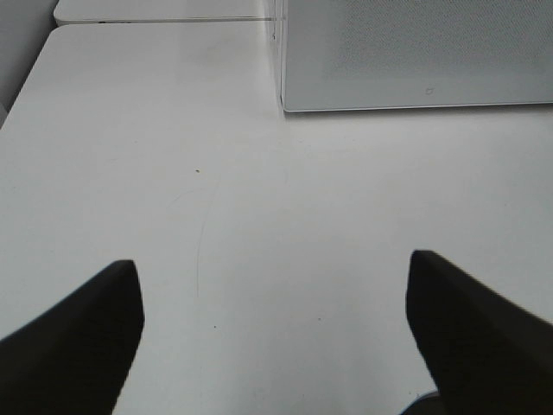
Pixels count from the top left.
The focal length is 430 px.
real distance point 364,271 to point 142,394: 8.6 inches
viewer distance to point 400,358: 13.9 inches
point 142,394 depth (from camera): 13.3 inches
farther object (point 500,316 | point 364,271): Point 364,271
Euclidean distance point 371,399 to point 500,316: 11.3 inches
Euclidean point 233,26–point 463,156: 16.4 inches
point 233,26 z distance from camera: 27.6 inches
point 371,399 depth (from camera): 13.1 inches
